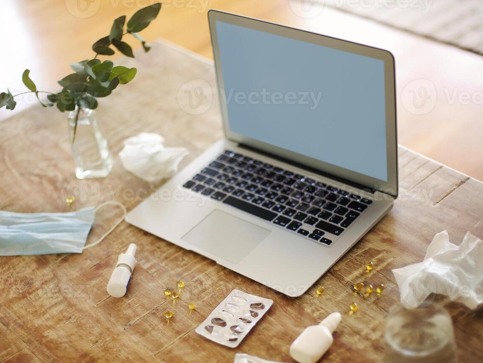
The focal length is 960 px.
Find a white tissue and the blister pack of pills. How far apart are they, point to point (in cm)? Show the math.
White tissue: pixel (454, 273), depth ≈ 127.4 cm
Blister pack of pills: pixel (234, 318), depth ≈ 129.6 cm
Gap in the image plane ≈ 29.8 cm
Depth gap = 129.6 - 127.4 = 2.2 cm
Total distance = √(gap in the image plane² + depth gap²) = √(29.8² + 2.2²) = 29.9 cm
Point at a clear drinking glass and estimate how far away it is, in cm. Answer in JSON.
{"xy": [420, 350], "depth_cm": 115.6}
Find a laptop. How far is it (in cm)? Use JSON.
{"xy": [285, 156], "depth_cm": 151.3}
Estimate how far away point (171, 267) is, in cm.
139.2
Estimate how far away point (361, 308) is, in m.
1.28
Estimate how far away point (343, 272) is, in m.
1.34
